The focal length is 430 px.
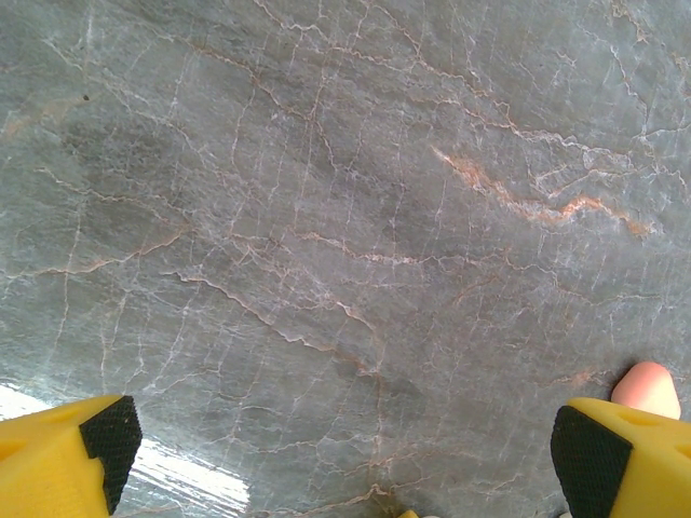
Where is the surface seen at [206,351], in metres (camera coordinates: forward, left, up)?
(0.161, 0.051, -0.035)

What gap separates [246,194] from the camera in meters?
0.155

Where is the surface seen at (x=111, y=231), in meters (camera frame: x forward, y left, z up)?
(0.139, 0.075, 0.009)

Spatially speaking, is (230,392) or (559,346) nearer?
(230,392)

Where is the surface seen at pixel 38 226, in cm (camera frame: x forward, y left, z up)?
(13.0, 9.3, 1.1)

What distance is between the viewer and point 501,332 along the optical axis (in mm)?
228

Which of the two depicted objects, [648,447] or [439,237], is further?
[439,237]

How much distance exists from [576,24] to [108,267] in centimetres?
23.3

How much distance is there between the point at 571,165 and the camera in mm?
224

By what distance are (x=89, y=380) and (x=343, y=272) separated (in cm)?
10.1

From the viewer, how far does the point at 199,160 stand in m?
0.146

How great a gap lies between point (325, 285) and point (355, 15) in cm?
10.5

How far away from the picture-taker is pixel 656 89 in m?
0.240

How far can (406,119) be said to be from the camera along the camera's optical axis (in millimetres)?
176

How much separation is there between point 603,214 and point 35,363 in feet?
0.916

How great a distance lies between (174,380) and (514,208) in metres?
0.174

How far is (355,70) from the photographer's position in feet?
0.533

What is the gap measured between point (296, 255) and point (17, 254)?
0.091 metres

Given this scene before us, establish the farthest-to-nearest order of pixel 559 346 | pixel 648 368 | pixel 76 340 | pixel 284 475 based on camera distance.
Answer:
pixel 648 368, pixel 559 346, pixel 284 475, pixel 76 340

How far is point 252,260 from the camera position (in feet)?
0.529

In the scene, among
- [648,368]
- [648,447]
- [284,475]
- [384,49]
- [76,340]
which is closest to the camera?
[648,447]

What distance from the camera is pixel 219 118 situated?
14.6cm

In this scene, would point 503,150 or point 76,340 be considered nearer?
point 76,340
